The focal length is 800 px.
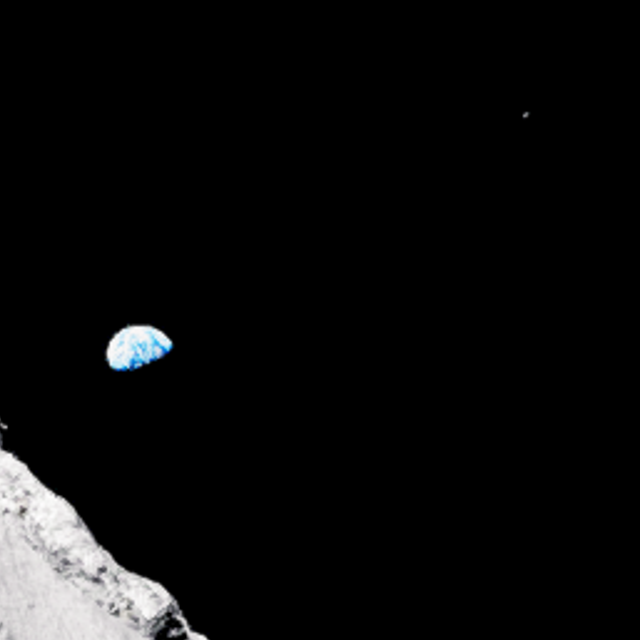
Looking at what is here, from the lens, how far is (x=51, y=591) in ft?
98.0

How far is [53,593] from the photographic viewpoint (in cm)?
2985

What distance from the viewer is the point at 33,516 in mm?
33472

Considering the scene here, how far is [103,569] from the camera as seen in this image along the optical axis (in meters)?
34.0

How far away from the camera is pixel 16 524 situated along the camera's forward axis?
3337cm
